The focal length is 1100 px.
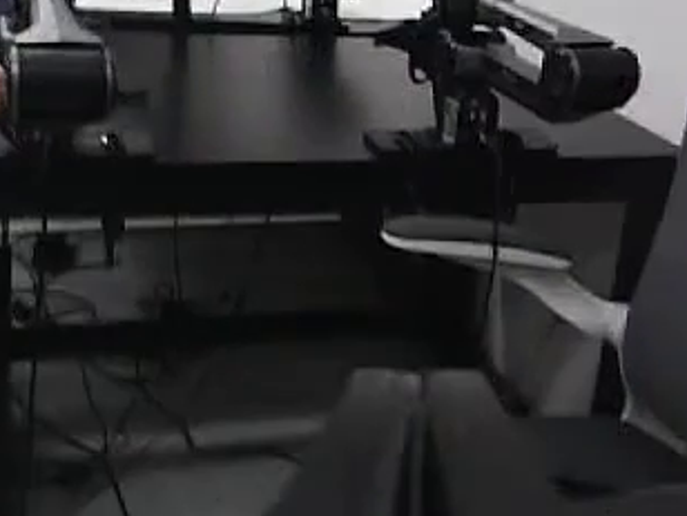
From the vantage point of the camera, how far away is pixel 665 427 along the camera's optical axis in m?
1.365

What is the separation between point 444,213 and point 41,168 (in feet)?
1.646

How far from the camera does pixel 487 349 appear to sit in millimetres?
2243

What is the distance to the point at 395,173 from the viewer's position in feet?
4.609

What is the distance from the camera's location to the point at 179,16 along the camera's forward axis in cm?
209.6

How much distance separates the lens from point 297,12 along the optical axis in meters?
2.198

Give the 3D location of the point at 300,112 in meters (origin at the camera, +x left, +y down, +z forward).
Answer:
(0.064, -0.211, 1.591)

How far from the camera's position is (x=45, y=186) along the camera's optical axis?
4.290 ft

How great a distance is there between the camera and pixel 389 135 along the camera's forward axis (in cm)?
147.2

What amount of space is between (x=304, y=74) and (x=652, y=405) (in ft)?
2.637

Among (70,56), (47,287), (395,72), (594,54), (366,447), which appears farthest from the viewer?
(47,287)

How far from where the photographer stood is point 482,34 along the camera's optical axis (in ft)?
4.560

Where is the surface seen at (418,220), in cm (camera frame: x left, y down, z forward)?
(-9.5, -4.8, 139.3)

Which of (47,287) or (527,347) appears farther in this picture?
(47,287)

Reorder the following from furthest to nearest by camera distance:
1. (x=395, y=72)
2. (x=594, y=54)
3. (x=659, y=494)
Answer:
(x=395, y=72) → (x=594, y=54) → (x=659, y=494)

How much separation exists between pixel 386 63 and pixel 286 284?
2.380 ft

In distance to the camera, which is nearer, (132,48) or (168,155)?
(168,155)

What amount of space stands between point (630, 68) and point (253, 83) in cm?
72.5

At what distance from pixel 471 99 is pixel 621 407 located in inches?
19.37

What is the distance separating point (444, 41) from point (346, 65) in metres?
0.517

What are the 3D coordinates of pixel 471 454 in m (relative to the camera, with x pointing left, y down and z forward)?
(-0.011, 0.017, 0.097)

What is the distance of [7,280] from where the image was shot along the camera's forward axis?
1914 mm

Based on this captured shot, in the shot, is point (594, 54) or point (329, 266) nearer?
point (594, 54)
